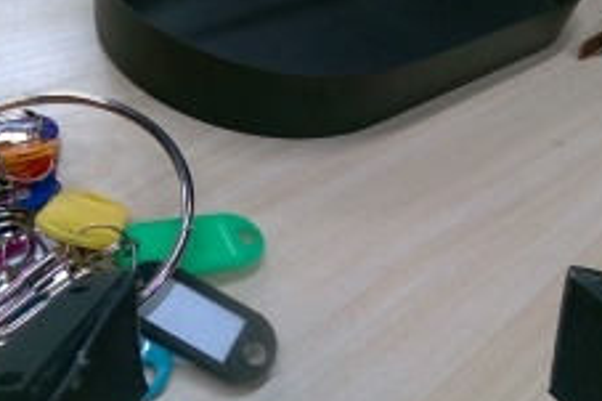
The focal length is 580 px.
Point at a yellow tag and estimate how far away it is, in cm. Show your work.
Location: (83, 219)
Edge pixels: (45, 206), (120, 232)
Size in pixels = √((120 − 45)² + (232 − 206)²) = 79 px
Physical size ≈ 2.3 cm
Distance = focal length × physical size / size in pixels = 580 × 2.3 / 79 = 16.9 cm
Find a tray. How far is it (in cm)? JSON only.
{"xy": [290, 41], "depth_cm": 26.9}
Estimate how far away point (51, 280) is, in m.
0.156
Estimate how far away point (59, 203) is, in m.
0.169
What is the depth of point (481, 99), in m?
0.274
